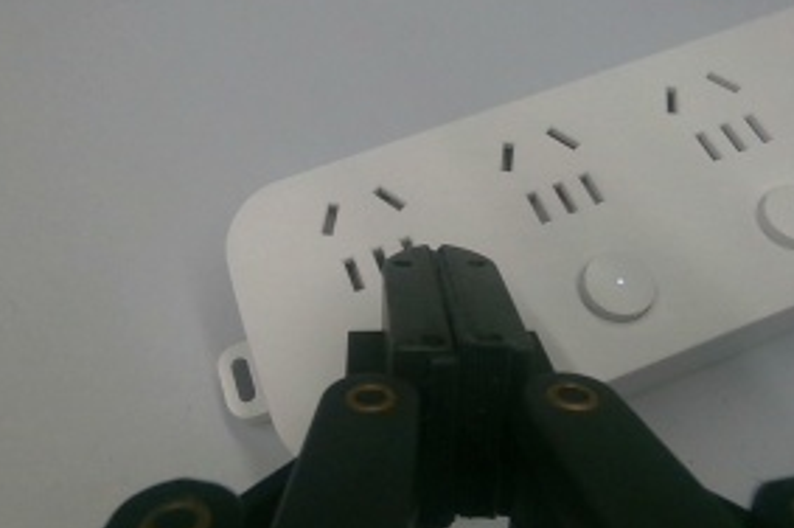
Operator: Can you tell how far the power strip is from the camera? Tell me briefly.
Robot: The power strip is at a depth of 13.1 cm.
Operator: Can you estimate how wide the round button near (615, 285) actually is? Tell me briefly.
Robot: The round button near (615, 285) is roughly 1.4 cm across.
